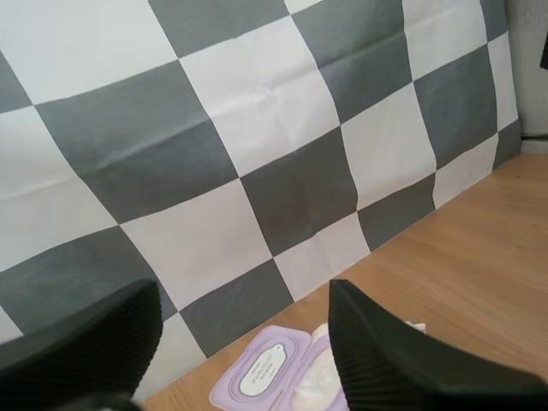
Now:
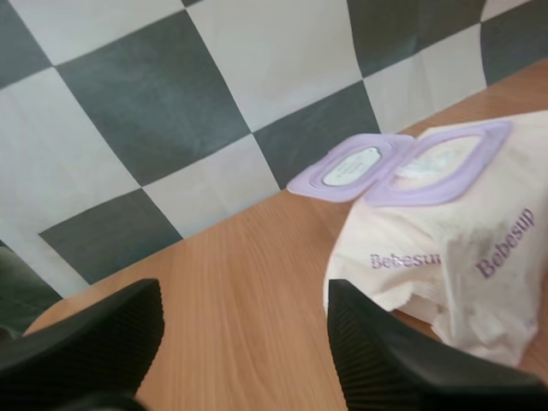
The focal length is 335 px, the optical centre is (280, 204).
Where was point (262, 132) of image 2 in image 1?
[188, 309]
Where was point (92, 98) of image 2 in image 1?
[20, 302]
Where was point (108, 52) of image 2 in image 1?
[42, 262]
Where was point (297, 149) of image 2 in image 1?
[220, 319]
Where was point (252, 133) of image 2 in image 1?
[178, 311]
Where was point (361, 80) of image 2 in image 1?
[272, 259]
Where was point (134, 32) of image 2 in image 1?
[69, 244]
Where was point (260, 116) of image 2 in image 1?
[186, 295]
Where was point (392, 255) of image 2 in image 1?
out of view
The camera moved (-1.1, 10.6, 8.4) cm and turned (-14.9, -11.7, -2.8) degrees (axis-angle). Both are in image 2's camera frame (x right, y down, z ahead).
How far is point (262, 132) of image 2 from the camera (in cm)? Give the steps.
Match in image 1: (188, 309)
Lens distortion: small
With the camera's turn undone = (188, 309) rotated by (14.9, 11.7, 2.8) degrees = (259, 214)
Shift in y = 214 - 132 = 82 px
Pixels from centre = 214 - 204 = 10 px
Depth = (focal length * move down - pixels from centre * move ahead) / shift = (335 * 10.6 - 10 * 8.4) / 82 = (3551 - 84) / 82 = 3467 / 82 = 42.3 cm
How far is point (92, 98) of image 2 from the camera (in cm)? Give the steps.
Match in image 1: (20, 302)
Lens distortion: small
With the camera's turn undone = (20, 302) rotated by (14.9, 11.7, 2.8) degrees = (120, 197)
Shift in y = 197 - 98 = 99 px
Pixels from centre = 197 - 204 = -7 px
Depth = (focal length * move down - pixels from centre * move ahead) / shift = (335 * 10.6 - (-7) * 8.4) / 99 = (3551 - (-58.8)) / 99 = 3609.8 / 99 = 36.5 cm
